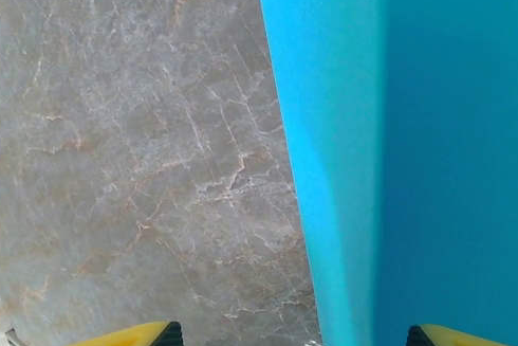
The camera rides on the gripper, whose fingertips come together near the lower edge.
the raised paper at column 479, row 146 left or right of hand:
right
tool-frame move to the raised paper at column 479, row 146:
0.049 m to the right, 0.034 m up, 0.033 m forward
